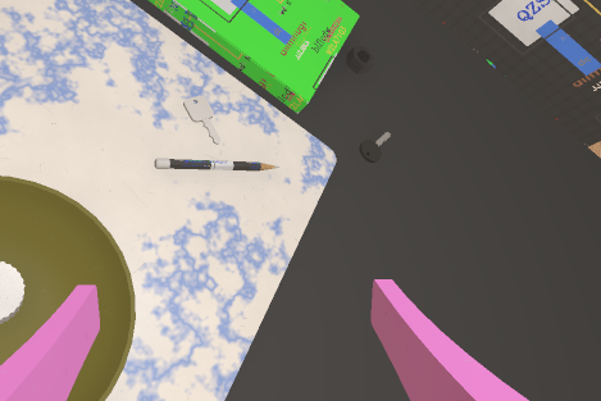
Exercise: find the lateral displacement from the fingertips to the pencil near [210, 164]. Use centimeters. Left: 1.9 centimeters
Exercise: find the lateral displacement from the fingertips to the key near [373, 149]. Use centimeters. Right: 14.2 centimeters
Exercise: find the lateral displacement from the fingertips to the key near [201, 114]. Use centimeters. Left: 2.7 centimeters
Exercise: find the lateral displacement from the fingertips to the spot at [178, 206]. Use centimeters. Left: 4.3 centimeters
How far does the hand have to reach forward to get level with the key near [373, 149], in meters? 0.362 meters
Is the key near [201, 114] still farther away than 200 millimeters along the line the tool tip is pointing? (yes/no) Yes
